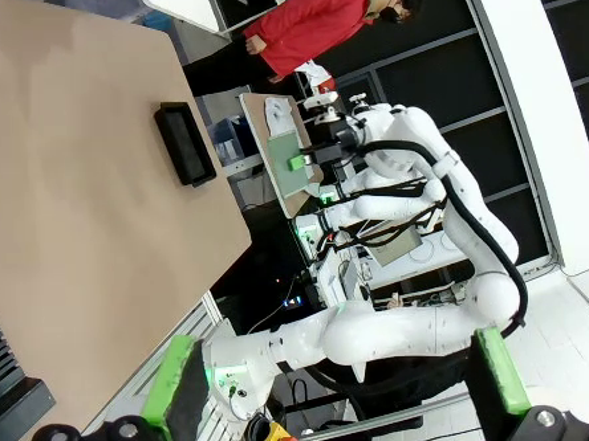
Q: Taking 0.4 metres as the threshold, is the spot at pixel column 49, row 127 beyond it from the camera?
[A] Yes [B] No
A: [A] Yes
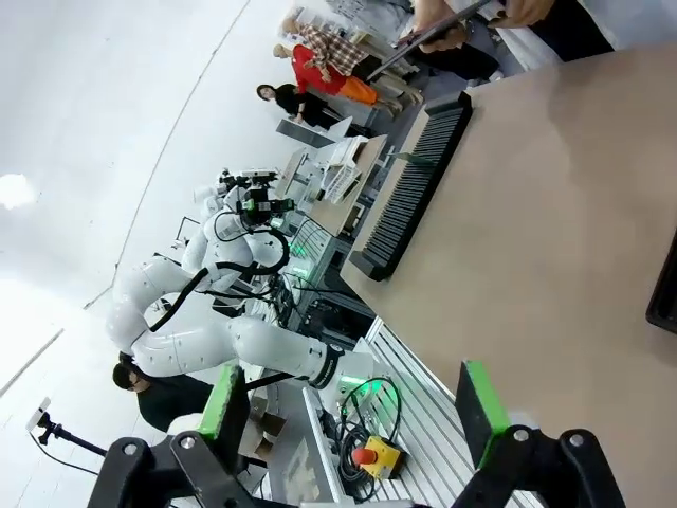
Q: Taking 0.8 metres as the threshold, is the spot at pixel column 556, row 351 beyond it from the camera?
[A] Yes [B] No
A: [B] No
